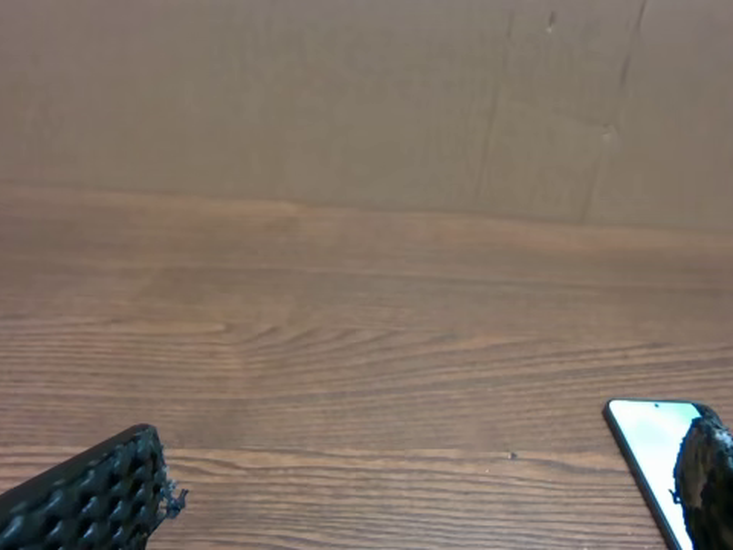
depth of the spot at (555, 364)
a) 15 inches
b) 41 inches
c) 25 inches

a)

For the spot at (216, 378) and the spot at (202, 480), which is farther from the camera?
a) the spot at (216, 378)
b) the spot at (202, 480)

a)

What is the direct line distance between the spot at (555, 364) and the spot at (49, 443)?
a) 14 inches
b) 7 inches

a)

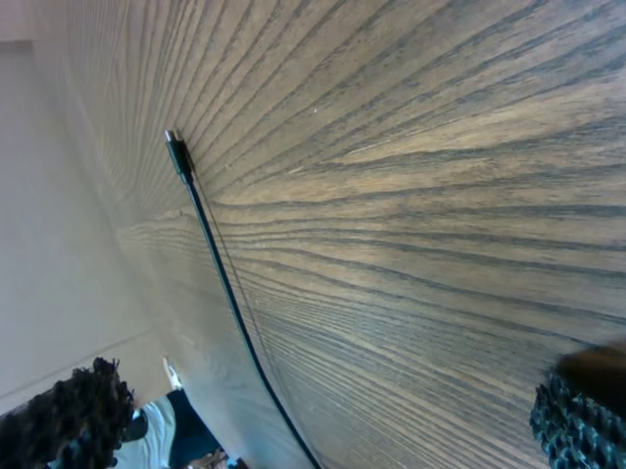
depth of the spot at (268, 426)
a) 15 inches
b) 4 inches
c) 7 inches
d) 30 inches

a)

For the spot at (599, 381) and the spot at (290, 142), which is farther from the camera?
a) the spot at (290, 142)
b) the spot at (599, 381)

a)

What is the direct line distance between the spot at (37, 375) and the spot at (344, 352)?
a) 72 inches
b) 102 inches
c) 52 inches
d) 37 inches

d)

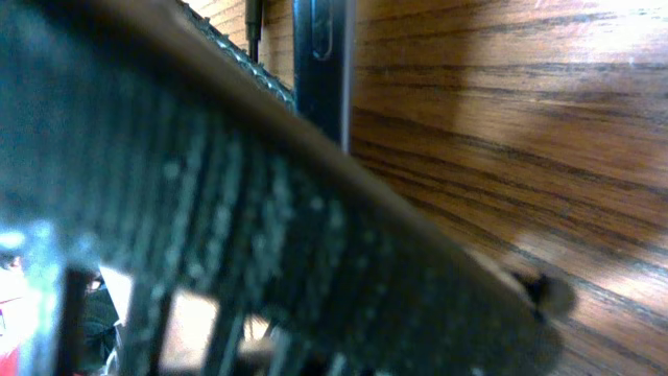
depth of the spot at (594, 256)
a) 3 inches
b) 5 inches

a)

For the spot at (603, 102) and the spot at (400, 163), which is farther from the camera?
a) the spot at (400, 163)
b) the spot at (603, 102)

a)

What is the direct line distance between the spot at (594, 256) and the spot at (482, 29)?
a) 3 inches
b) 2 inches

b)

